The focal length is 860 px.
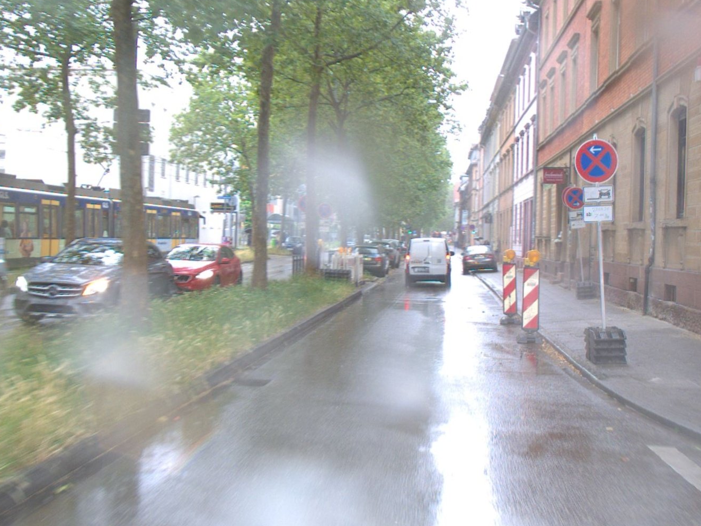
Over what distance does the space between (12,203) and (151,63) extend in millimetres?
6868

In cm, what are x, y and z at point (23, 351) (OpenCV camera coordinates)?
(-350, 90, 916)

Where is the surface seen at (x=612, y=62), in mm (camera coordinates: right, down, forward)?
(6927, -5042, 22601)

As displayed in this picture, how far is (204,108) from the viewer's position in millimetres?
52148

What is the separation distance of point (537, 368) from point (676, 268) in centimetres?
342

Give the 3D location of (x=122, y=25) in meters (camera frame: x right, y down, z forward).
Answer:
(-2.86, -2.84, 10.61)

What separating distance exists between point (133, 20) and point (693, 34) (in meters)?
6.68

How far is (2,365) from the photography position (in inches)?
298

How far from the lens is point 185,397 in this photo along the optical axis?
843 centimetres

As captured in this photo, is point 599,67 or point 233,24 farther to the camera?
point 599,67

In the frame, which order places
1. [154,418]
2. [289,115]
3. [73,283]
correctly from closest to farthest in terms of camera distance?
[154,418] → [73,283] → [289,115]

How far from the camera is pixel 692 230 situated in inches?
595

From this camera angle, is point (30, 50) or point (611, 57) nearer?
point (611, 57)

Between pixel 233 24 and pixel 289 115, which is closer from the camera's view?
pixel 233 24

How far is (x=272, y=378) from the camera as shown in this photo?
34.2ft

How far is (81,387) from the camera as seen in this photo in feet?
23.5

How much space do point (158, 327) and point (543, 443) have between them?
7040 mm

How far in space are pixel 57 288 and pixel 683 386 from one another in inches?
390

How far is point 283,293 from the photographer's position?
1927 centimetres

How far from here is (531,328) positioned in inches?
588

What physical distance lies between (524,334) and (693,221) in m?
3.55

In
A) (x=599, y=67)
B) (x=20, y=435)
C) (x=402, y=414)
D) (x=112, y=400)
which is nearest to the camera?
(x=20, y=435)

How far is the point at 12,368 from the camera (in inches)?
282
